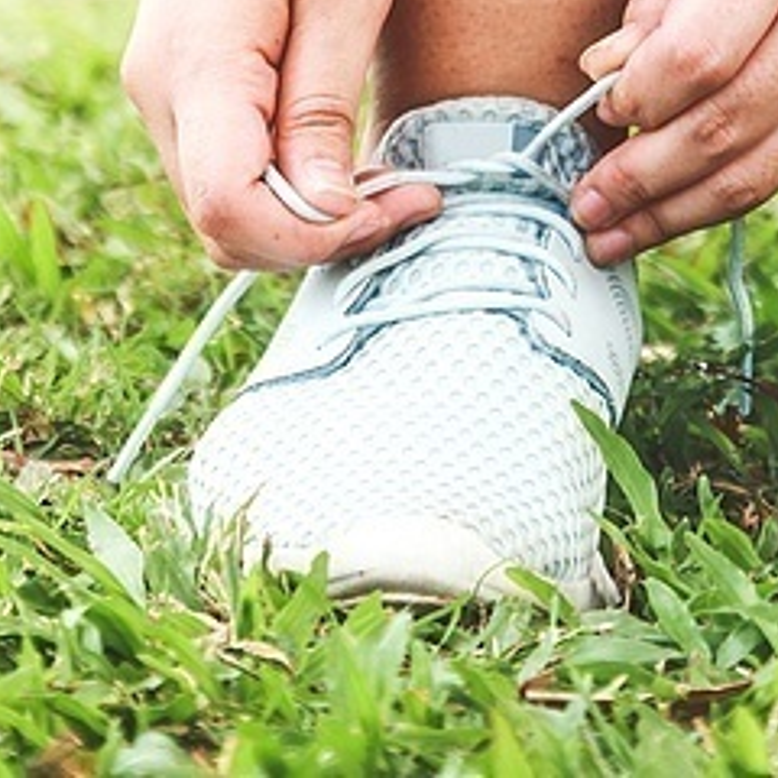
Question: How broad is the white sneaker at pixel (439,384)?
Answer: Around 8.3 cm.

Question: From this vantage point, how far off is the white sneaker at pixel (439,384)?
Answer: Around 96.9 cm.

